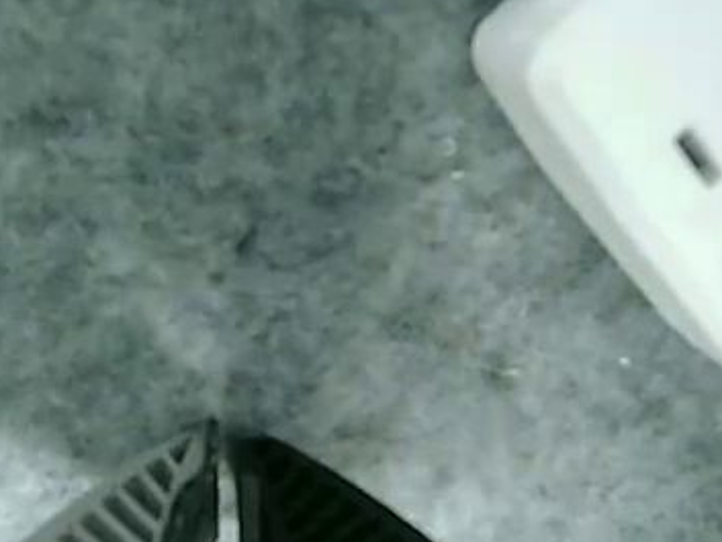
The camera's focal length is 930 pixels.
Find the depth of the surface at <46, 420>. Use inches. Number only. 3.9
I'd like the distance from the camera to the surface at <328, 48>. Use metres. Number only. 0.088
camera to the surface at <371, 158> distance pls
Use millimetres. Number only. 94
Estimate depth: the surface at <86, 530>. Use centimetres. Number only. 9.2
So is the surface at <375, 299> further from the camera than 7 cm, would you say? yep
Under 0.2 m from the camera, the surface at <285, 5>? yep
